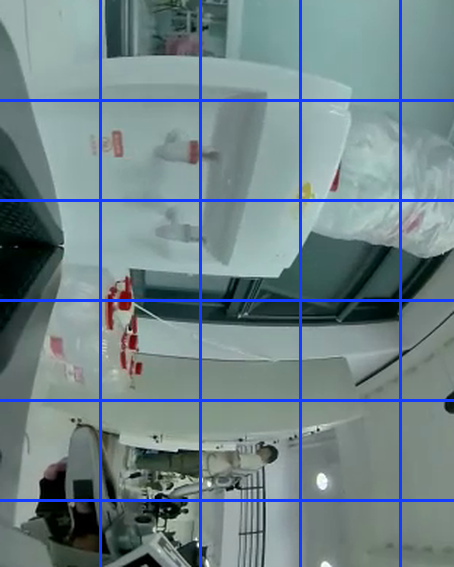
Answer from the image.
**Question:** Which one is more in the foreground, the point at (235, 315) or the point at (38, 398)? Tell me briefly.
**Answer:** It's the point at (38, 398).

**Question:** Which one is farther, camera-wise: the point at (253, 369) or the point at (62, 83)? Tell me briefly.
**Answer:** The point at (253, 369).

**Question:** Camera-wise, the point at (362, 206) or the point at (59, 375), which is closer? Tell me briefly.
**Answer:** It looks like the point at (362, 206) is nearer.

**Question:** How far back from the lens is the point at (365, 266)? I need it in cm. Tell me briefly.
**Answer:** Roughly 138.8 centimeters.

